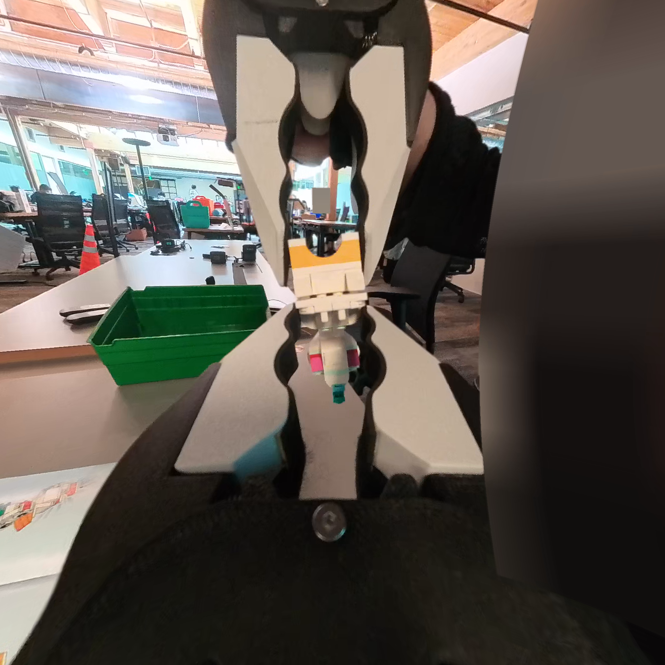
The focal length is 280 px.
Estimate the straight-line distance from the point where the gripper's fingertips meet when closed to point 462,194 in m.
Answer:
0.218

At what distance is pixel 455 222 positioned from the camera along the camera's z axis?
29.6cm

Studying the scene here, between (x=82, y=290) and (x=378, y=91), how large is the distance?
3.789ft

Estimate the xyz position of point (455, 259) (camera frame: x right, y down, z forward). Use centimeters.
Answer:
(148.8, -87.9, 336.3)

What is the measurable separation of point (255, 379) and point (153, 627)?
0.178ft

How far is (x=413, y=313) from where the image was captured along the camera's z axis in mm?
1252

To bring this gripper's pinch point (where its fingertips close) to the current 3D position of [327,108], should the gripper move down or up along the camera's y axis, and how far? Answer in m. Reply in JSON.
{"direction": "up", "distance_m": 0.105}

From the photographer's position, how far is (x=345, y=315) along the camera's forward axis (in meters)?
0.133

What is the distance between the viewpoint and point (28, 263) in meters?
3.637

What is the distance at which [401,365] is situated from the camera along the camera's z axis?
0.304 feet

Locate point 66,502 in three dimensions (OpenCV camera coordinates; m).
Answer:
(-0.265, 0.169, 0.277)

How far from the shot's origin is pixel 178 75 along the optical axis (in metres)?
4.391

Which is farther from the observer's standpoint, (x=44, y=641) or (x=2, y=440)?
(x=2, y=440)

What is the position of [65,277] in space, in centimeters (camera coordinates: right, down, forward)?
(-347.3, -72.0, 363.6)

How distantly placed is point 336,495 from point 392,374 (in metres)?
0.292

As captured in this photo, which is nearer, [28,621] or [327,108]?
[327,108]

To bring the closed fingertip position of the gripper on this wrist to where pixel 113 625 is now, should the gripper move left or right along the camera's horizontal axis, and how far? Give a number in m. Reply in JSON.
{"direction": "left", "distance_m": 0.031}

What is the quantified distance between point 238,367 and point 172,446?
1.18 inches

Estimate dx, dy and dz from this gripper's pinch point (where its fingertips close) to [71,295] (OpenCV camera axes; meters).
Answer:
(-0.807, -0.099, 0.710)

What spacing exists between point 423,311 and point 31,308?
1250mm

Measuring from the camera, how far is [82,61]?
157.06 inches

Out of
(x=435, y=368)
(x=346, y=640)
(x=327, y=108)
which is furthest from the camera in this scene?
(x=327, y=108)

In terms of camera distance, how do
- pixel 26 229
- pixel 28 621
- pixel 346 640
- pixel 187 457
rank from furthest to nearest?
pixel 26 229 → pixel 28 621 → pixel 187 457 → pixel 346 640

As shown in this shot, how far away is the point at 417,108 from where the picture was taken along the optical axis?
0.409ft

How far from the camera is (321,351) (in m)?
0.144

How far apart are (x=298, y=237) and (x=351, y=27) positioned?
5012 mm

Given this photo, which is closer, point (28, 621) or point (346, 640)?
point (346, 640)
